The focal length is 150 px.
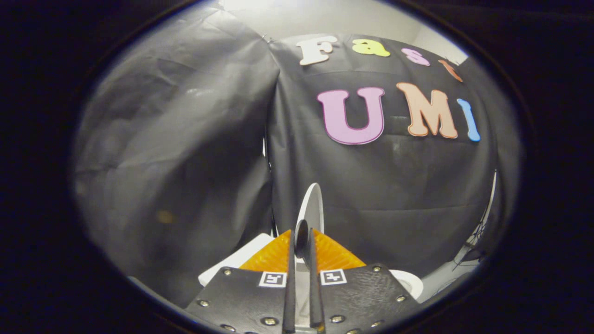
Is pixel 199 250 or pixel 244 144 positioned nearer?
pixel 199 250

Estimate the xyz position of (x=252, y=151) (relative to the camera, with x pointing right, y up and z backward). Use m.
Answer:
(-0.189, 0.096, -0.577)

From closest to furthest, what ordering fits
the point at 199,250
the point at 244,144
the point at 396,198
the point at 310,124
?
the point at 199,250, the point at 244,144, the point at 396,198, the point at 310,124

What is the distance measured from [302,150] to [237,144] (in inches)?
14.37

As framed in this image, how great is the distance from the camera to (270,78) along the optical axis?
62.9cm

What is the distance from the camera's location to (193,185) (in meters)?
0.334

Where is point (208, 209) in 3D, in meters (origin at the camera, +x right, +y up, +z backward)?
(-0.263, -0.120, -0.370)

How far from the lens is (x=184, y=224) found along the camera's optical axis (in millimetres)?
292

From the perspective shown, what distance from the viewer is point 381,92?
0.578 meters

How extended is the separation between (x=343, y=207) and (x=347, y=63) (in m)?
0.921

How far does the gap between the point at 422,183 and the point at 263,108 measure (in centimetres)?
84.2

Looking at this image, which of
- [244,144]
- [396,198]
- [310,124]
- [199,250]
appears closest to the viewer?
[199,250]

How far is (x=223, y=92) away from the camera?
1.340ft

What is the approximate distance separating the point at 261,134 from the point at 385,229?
0.805m

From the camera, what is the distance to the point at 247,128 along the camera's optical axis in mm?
530

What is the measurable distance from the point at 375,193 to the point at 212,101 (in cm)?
79.6

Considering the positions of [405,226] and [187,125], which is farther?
[405,226]

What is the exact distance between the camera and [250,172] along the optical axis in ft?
1.850

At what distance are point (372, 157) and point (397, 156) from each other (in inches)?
4.90

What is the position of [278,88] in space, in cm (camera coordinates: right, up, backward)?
(-11.7, 52.3, -69.5)

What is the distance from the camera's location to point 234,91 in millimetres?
448

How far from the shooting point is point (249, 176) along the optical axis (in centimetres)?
55.2

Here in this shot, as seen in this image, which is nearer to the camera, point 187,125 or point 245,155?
point 187,125
